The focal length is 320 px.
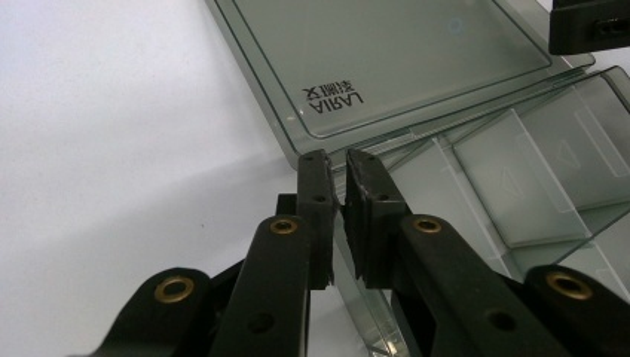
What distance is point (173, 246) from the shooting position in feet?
0.412

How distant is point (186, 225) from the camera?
0.424ft

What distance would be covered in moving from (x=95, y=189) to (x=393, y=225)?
4.48 inches

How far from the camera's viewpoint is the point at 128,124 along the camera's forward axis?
0.136 meters

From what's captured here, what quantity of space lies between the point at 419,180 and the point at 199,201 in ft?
0.306

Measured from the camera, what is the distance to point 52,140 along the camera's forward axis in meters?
0.126

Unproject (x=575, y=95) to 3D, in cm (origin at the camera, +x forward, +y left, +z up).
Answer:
(16.0, -13.1, 4.1)

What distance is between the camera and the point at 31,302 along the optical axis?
4.25 inches

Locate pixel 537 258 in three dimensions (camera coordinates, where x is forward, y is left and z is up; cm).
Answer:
(15.4, -10.7, -3.8)

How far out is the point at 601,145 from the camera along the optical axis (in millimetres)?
158

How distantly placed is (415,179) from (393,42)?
0.094 m

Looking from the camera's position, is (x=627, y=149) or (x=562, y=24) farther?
(x=627, y=149)

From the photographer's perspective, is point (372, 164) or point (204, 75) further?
point (204, 75)

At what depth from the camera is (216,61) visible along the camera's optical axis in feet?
0.516

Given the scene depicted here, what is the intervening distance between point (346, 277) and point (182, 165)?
0.083 m

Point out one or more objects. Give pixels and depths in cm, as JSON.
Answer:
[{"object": "box", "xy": [534, 179], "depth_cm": 14.3}, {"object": "lid", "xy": [394, 67], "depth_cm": 18.2}]

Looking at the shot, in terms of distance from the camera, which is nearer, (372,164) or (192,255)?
(372,164)

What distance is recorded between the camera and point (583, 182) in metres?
0.170
